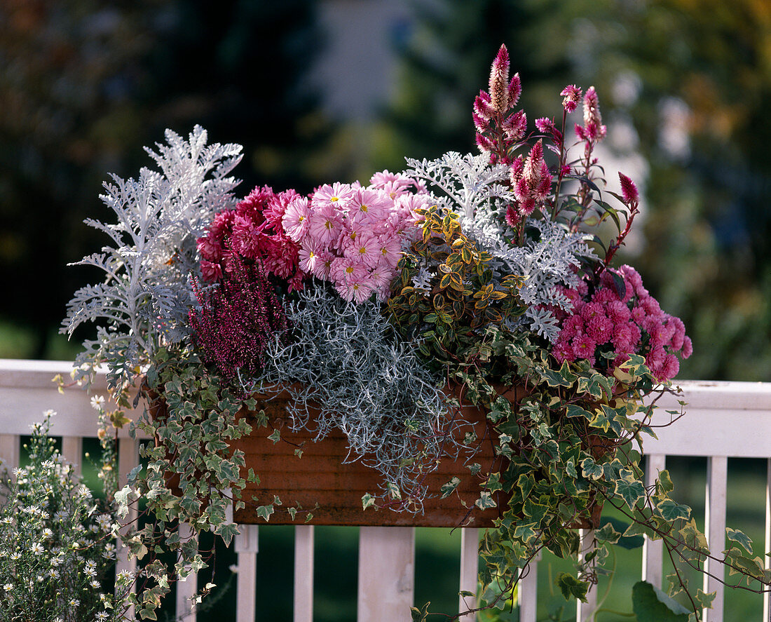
pixel 11,385 distance from the terracotta planter box at 349,479: 0.55 m
the railing baluster at 653,545 distance from the celosia flower spike at 500,81: 0.71 m
pixel 577,379 distance from the silver dusty miller foliage at 151,253: 0.60 m
